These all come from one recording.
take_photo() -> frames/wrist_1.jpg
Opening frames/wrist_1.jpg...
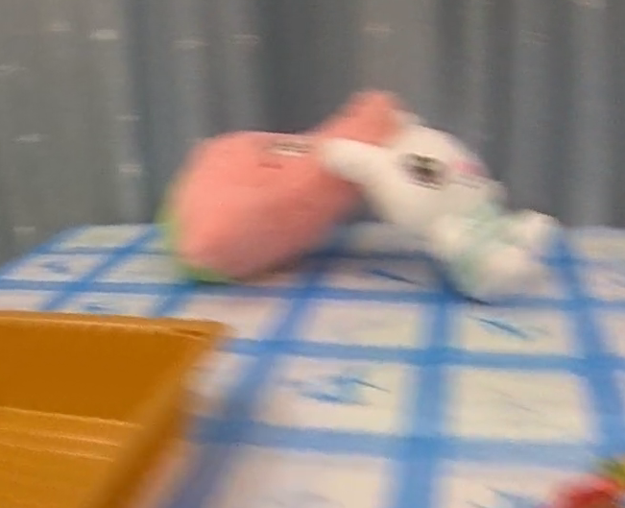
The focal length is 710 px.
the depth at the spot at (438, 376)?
Approximately 47.9 centimetres
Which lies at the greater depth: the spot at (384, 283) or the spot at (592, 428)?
The spot at (384, 283)
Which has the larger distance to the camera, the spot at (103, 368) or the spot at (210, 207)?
The spot at (210, 207)
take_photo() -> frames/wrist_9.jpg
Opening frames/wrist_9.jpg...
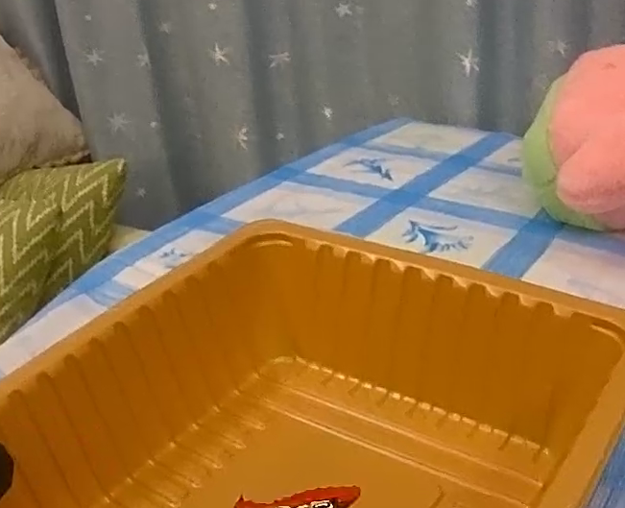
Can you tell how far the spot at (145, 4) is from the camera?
Approximately 103.3 centimetres
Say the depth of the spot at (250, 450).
Approximately 31.9 centimetres
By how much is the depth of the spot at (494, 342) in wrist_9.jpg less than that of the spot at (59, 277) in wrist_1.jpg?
41.4 centimetres
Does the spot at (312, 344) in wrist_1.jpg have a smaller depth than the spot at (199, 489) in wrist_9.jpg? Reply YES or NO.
NO
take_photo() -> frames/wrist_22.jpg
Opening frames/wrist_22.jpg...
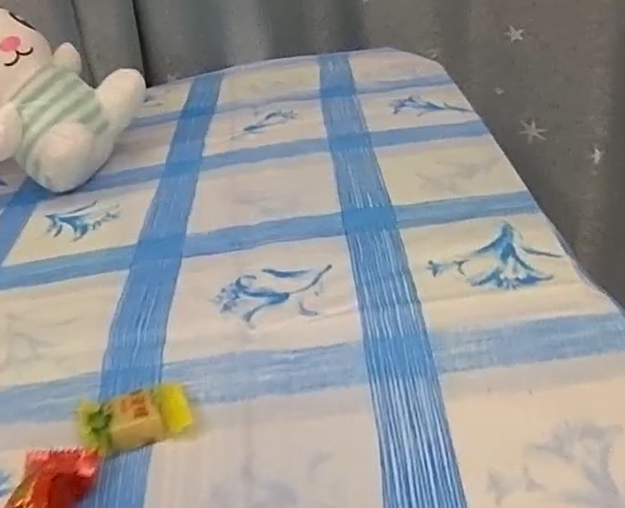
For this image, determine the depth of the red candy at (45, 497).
Approximately 23.8 centimetres
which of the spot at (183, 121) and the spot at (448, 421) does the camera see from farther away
The spot at (183, 121)
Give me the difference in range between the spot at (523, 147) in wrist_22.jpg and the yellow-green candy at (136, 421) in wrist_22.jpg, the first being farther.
Approximately 50.7 centimetres
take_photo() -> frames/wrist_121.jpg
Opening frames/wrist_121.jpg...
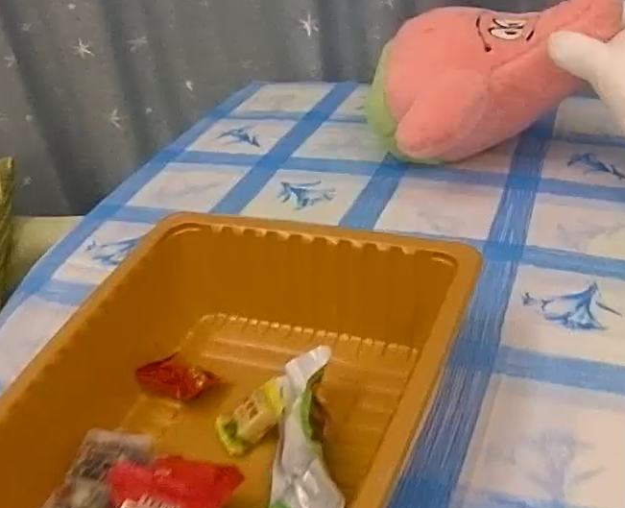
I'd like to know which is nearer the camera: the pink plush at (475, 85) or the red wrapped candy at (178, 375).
The red wrapped candy
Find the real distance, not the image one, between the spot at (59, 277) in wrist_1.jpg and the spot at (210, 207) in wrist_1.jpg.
Approximately 22.1 centimetres
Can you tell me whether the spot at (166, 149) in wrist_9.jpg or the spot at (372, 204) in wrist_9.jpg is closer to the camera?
The spot at (372, 204) in wrist_9.jpg
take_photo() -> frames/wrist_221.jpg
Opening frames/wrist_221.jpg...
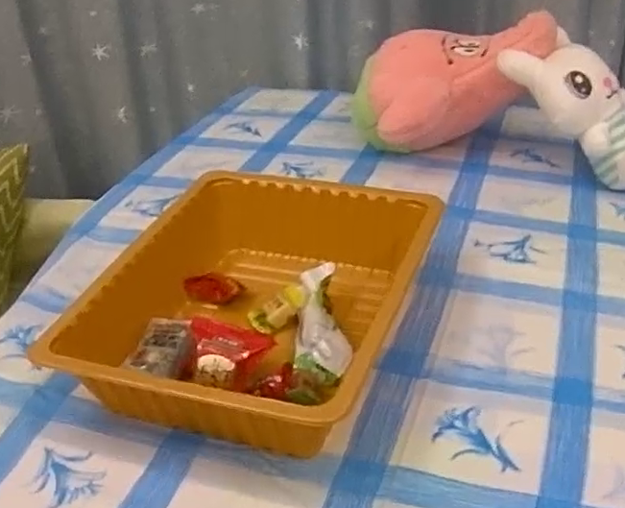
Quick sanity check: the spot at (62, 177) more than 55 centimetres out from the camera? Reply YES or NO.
YES
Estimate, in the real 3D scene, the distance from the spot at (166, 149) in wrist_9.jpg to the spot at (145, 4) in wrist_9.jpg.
Approximately 23.7 centimetres
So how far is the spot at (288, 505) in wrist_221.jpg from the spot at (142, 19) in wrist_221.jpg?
Approximately 90.7 centimetres
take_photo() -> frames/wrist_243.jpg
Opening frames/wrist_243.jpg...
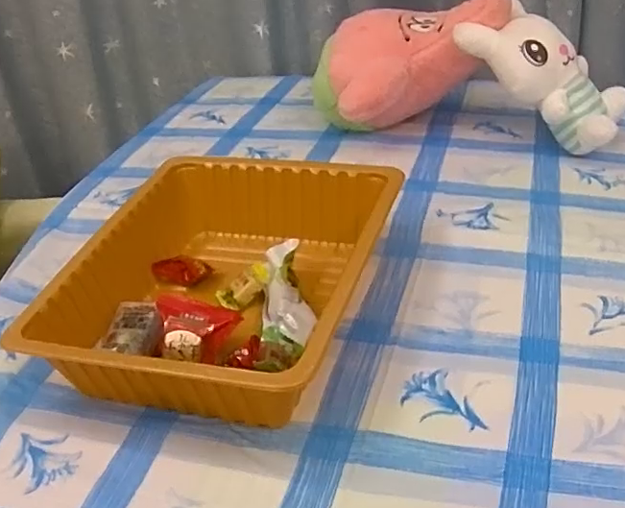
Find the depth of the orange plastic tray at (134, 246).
Approximately 57.0 centimetres
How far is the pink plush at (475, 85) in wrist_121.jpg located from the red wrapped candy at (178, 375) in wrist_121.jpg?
Approximately 32.6 centimetres
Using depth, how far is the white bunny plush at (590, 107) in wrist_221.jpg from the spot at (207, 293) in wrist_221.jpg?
Approximately 41.6 centimetres
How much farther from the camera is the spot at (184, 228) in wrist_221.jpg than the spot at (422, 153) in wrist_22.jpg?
12.8 centimetres
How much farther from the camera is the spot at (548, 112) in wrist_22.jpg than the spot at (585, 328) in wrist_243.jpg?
26.3 centimetres
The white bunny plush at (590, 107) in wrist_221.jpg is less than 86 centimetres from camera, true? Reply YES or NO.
YES
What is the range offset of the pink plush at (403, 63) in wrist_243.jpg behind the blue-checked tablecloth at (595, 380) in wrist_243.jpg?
Approximately 29.5 centimetres
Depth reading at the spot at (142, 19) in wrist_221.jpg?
Approximately 109.1 centimetres
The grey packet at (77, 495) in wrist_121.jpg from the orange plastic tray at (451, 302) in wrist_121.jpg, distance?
Approximately 22.1 centimetres
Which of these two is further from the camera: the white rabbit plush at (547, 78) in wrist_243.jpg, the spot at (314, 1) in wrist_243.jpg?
The spot at (314, 1) in wrist_243.jpg
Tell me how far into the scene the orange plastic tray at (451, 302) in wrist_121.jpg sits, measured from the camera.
Approximately 37.5 centimetres
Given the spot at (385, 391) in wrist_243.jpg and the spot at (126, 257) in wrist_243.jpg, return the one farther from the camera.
The spot at (126, 257) in wrist_243.jpg
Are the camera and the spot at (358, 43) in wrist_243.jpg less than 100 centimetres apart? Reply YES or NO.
YES
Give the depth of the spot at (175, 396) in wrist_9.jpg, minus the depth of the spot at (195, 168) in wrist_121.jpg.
-36.5 centimetres
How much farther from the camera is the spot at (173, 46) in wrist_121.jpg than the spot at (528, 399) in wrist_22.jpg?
68.7 centimetres
